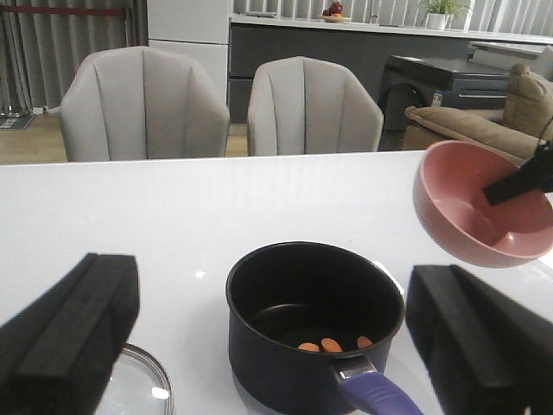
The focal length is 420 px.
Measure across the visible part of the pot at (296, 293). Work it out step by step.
Physical size ~ 14.9 cm
Edge pixels: (229, 328), (398, 328)
Size in pixels = 398 - 229 = 169 px
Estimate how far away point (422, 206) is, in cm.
39.4
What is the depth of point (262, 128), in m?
1.34
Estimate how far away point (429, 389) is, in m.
0.41
